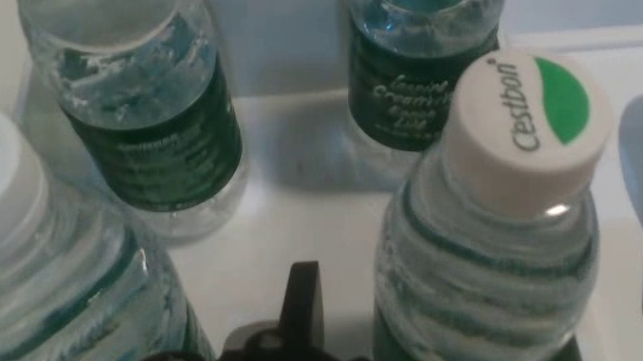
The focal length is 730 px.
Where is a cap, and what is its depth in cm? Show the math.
Location: (529, 125)
Edge pixels: (498, 213), (550, 56)
Apparent size = √((550 − 498)² + (213 − 56)²) = 165 px
Physical size ≈ 3.5 cm
Distance from the camera = focal length × physical size ÷ apparent size = 730 × 3.5 ÷ 165 = 15.5 cm
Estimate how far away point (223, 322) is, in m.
0.314
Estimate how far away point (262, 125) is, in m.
0.372
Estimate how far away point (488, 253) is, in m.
0.169
